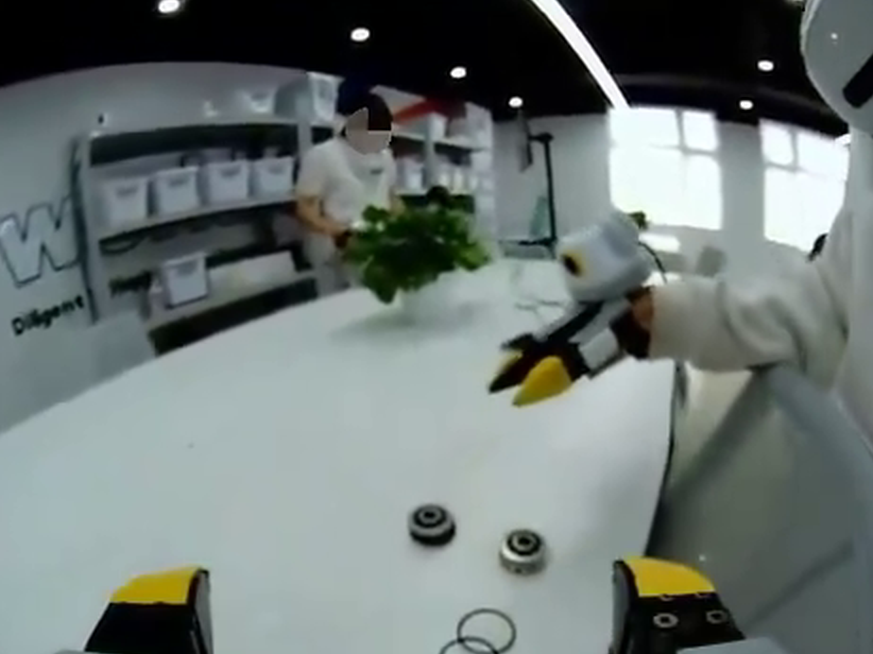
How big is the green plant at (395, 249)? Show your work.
Actual size ≈ 29.8 cm
Edge pixels: (353, 265), (470, 221)
Size in the image = sqrt((470 - 353)^2 + (265 - 221)^2) = 125 px
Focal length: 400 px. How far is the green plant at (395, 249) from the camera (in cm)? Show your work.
Depth = focal length * actual size / size in the image = 400 * 29.8 / 125 = 95.4 cm
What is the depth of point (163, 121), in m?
1.547
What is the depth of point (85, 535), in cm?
35.2
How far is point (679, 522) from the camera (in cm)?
31.7
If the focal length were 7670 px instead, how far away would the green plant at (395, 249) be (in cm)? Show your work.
Depth = focal length * actual size / size in the image = 7670 * 29.8 / 125 = 1828.5 cm
